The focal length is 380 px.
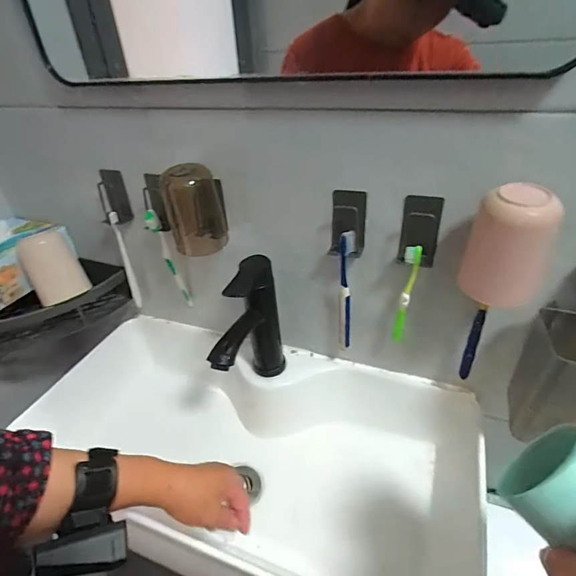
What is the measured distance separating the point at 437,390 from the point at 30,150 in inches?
27.36

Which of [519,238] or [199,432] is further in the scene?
[199,432]

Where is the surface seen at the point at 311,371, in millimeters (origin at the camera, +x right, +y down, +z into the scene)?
(35, 128, 591)

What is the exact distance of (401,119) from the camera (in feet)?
1.280

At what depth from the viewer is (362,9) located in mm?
772

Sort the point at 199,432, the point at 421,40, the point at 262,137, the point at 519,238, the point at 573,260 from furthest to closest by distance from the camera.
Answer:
the point at 421,40 > the point at 199,432 > the point at 262,137 > the point at 573,260 > the point at 519,238

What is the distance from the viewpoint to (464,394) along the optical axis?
0.537 m

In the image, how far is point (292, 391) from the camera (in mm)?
583

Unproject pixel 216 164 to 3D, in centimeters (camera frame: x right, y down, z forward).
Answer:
(-9.6, -16.6, 51.7)

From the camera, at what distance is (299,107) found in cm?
42.2

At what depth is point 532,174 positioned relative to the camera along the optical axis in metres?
0.365

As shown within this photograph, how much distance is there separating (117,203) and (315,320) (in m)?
0.346

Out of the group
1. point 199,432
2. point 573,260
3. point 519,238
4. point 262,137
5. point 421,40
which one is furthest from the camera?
point 421,40

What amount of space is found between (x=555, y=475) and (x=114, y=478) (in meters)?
0.345

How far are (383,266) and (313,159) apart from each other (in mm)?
161

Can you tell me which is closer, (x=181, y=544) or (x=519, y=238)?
(x=519, y=238)

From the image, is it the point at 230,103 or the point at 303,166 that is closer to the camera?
the point at 230,103

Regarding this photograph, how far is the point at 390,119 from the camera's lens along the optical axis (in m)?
0.394

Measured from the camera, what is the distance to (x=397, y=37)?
2.842ft

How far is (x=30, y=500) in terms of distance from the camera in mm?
297

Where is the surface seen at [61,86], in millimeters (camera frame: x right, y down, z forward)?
(-281, -250, 478)

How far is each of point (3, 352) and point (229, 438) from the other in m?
0.443

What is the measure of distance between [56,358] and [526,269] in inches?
30.81
